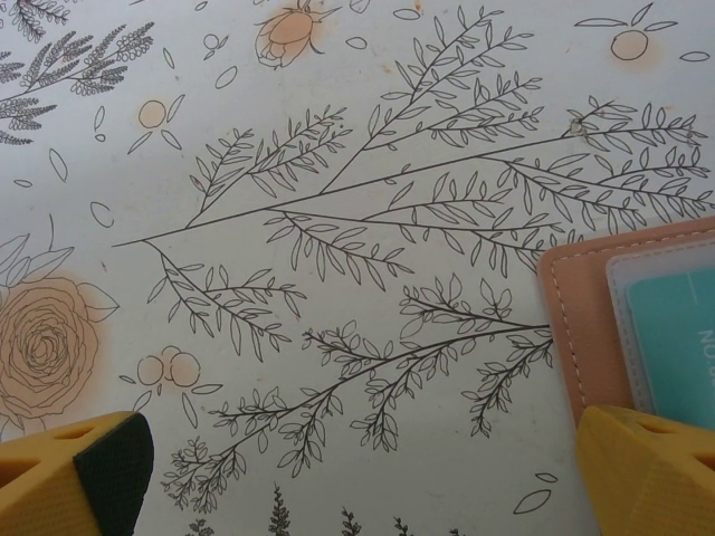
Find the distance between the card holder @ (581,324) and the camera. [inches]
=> 3.9
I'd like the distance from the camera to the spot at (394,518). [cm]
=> 10.3
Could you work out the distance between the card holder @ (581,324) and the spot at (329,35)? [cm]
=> 10.3
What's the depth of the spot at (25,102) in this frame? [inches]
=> 5.7
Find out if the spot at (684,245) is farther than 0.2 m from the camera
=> No.
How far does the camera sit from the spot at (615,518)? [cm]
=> 8.1
